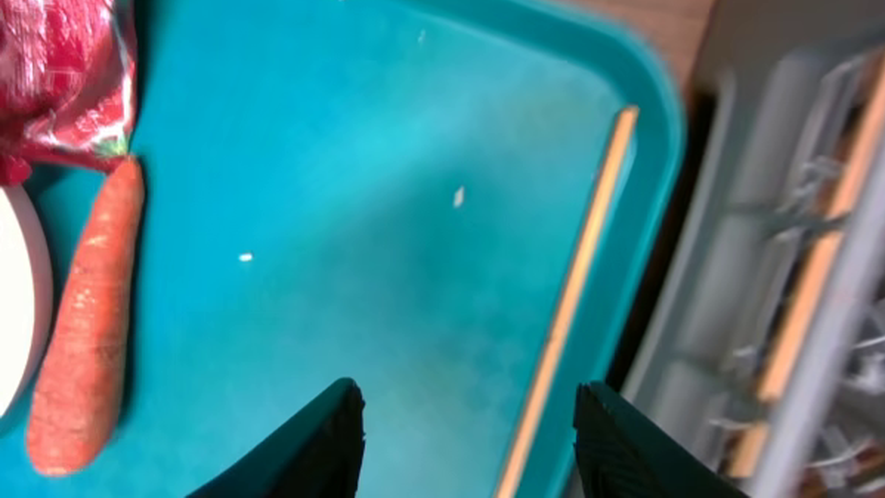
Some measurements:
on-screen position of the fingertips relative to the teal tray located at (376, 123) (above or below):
below
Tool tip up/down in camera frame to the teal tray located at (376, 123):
up
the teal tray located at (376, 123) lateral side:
left
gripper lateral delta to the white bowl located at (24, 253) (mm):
left 172
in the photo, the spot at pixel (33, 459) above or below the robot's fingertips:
below
